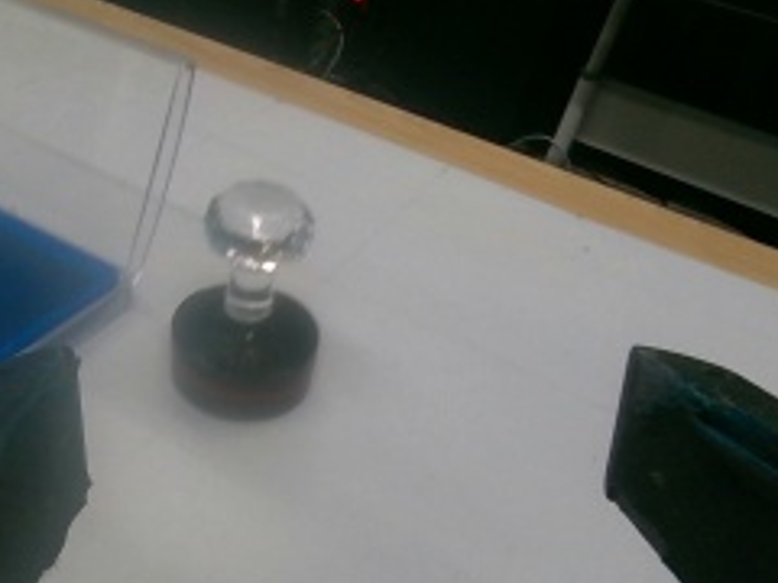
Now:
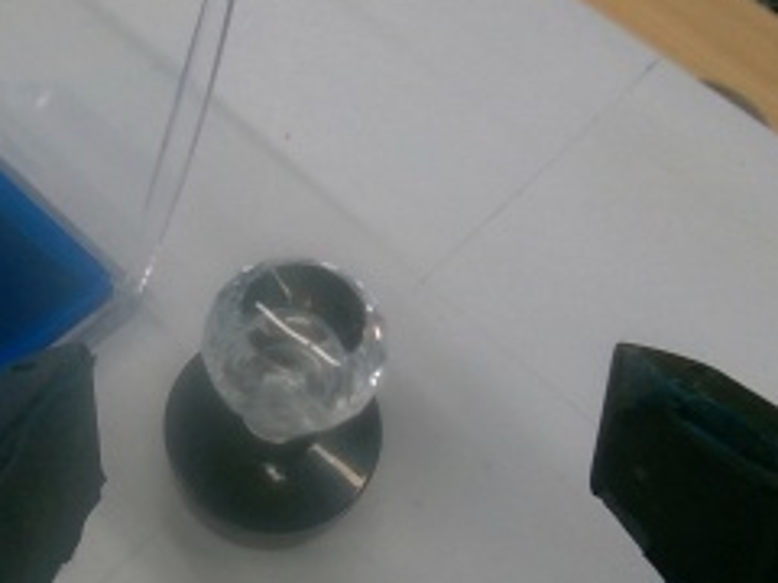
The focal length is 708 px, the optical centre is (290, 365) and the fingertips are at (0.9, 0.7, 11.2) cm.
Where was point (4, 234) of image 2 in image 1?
[32, 258]
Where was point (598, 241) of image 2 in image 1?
[437, 255]
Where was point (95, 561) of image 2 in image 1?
[126, 439]
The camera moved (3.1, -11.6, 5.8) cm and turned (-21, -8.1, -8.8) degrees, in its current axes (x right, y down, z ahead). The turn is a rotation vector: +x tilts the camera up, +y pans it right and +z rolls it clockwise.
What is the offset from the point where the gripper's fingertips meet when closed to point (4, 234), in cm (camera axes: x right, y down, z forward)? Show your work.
In image 1: (32, 258)
Lens distortion: small
Corrected for the turn = (32, 258) rotated by (21, 8.1, 8.8) degrees = (155, -62)
Shift in y = -62 - 234 = -296 px
Pixels from centre = -62 - 365 = -427 px
Depth = (focal length * move down - pixels from centre * move ahead) / shift = (708 * (-11.6) - (-427) * 5.8) / (-296) = (-8212.8 - (-2476.6)) / (-296) = -5736.2 / (-296) = 19.4 cm
Right of the camera = (x - centre x) * depth / focal length = (4 - 290) * 19.4 / 708 = -7.8 cm
Down from the camera = (y - centre y) * depth / focal length = (234 - 365) * 19.4 / 708 = -3.6 cm
From the fingertips = (right, down, depth) - fingertips = (-7.8, -3.6, 19.4) - (0.9, 0.7, 11.2) = (-8.7, -4.3, 8.2) cm
Between the fingers? no
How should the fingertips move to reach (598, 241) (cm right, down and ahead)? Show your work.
In image 1: (437, 255)
Lens distortion: small
Corrected for the turn = (437, 255) rotated by (21, 8.1, 8.8) degrees = (615, -14)
Shift in y = -14 - 241 = -255 px
Pixels from centre = -14 - 365 = -379 px
Depth = (focal length * move down - pixels from centre * move ahead) / shift = (708 * (-11.6) - (-379) * 5.8) / (-255) = (-8212.8 - (-2198.2)) / (-255) = -6014.6 / (-255) = 23.6 cm
Right of the camera = (x - centre x) * depth / focal length = (598 - 290) * 23.6 / 708 = 10.3 cm
Down from the camera = (y - centre y) * depth / focal length = (241 - 365) * 23.6 / 708 = -4.1 cm
From the fingertips = (right, down, depth) - fingertips = (10.3, -4.1, 23.6) - (0.9, 0.7, 11.2) = (9.4, -4.8, 12.4) cm
Between the fingers? no
